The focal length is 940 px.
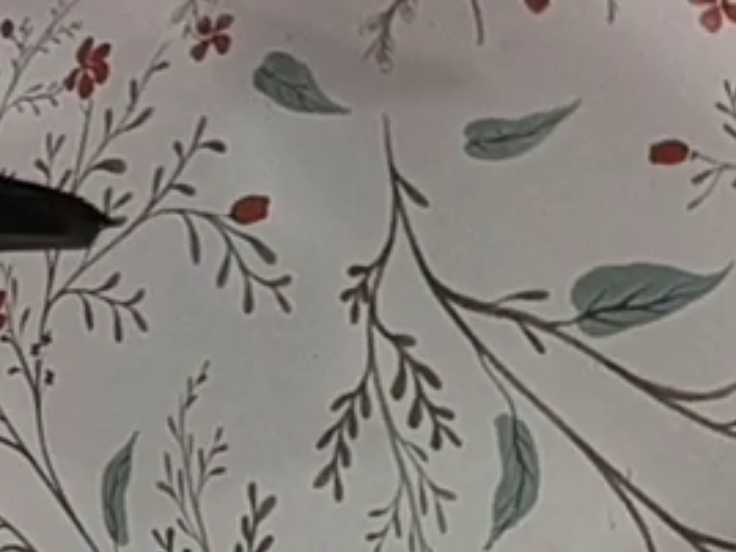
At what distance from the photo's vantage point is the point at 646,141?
0.607ft

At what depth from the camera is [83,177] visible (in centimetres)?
25.8

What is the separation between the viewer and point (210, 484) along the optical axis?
0.707 ft

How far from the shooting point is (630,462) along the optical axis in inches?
6.78

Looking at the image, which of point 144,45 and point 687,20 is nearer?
point 687,20

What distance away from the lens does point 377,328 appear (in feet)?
0.67

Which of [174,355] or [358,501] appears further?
[174,355]

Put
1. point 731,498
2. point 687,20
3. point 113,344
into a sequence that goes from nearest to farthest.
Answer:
1. point 731,498
2. point 687,20
3. point 113,344

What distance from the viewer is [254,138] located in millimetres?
232

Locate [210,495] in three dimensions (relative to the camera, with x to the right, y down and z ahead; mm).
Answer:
(-38, 51, 215)

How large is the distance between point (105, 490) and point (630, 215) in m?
0.14

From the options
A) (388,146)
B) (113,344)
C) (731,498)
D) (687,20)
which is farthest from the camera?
(113,344)

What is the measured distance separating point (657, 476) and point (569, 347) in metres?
0.03

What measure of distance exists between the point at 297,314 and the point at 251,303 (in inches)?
0.55

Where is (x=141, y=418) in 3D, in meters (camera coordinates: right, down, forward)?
(-0.057, 0.035, 0.229)

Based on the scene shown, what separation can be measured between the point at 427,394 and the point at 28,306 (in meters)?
0.13

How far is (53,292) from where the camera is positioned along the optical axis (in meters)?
0.25

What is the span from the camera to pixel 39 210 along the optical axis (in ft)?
0.32

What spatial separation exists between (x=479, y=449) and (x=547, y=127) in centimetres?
6.9

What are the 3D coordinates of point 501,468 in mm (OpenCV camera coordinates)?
(27, 39, 184)

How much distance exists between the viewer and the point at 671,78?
185 millimetres

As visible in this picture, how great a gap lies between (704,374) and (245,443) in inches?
4.10

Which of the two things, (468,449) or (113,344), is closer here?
(468,449)
